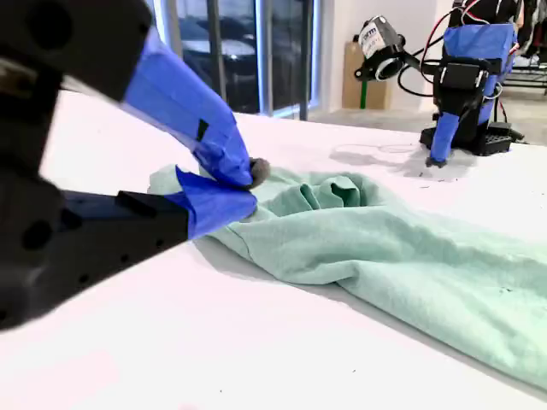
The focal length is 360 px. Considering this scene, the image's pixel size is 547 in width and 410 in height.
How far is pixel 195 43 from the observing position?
2109 millimetres

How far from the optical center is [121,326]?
16.4cm

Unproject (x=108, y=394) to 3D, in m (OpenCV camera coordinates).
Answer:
(-0.065, 0.077, 0.134)

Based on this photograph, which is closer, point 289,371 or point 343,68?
point 289,371

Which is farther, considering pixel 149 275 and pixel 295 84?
pixel 295 84

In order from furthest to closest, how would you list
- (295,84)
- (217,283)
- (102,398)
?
(295,84) → (217,283) → (102,398)

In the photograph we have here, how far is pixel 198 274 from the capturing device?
0.652ft

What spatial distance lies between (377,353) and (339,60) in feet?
9.626

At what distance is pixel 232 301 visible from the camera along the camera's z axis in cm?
17.9

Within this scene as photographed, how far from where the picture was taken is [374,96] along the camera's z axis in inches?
113.78

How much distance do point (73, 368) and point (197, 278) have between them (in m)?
0.066

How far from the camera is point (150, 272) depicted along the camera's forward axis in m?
0.200

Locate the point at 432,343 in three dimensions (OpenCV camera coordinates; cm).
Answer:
(5.8, 6.7, 15.7)

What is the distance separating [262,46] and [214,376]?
2686 mm

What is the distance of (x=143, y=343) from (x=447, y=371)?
12.2cm

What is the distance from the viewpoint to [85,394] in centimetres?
13.4

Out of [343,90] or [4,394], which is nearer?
[4,394]

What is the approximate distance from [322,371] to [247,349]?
0.032 m

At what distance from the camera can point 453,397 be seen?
0.134m

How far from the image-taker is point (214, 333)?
160mm

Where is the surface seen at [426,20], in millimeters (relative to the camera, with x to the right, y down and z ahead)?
(840, -1228, 2369)

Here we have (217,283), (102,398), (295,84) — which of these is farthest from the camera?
(295,84)
